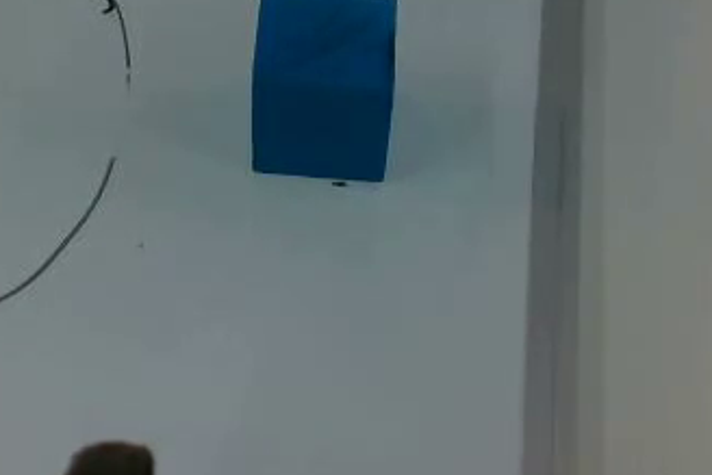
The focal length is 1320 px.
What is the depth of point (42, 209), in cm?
47.8
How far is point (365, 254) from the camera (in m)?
0.46
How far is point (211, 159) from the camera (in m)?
0.49
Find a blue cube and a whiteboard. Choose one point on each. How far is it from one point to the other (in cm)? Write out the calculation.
Blue cube: pixel (324, 50), depth ≈ 45.3 cm
Whiteboard: pixel (324, 354), depth ≈ 43.3 cm
Offset in the image plane ≈ 10.2 cm
Depth offset = 45.3 − 43.3 = 2.0 cm
Total distance = √(offset in the image plane² + depth offset²) = √(10.2² + 2.0²) = 10.4 cm
